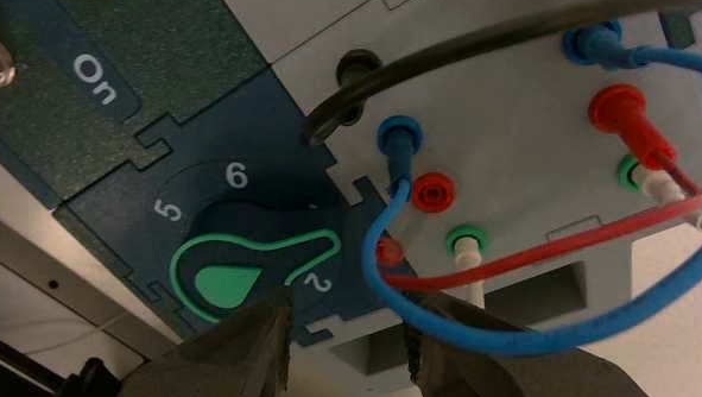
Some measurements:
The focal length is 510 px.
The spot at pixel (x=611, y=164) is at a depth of 6.1 in.
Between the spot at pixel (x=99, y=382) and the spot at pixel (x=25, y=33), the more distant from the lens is the spot at pixel (x=99, y=382).
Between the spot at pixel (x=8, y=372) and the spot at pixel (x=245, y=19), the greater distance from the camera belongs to the spot at pixel (x=8, y=372).
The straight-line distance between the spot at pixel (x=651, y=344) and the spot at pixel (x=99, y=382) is 15.9 in.
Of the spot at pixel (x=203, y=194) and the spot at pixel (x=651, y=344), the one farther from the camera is the spot at pixel (x=651, y=344).
